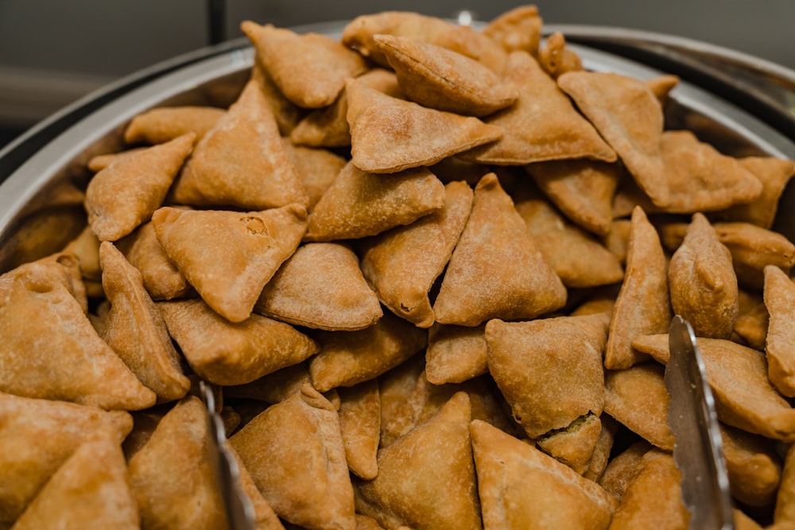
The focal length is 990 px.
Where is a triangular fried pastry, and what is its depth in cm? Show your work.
Position in the image: (639, 295)
Edge pixels: (626, 366), (642, 210)
Size in pixels = √((642 − 626)² + (366 − 210)²) = 157 px
Physical size ≈ 8.0 cm
Depth = focal length × physical size ÷ size in pixels = 990 × 8.0 ÷ 157 = 50.4 cm
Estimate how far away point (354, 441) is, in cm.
48.3
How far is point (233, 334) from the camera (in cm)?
45.6
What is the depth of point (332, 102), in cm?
54.6
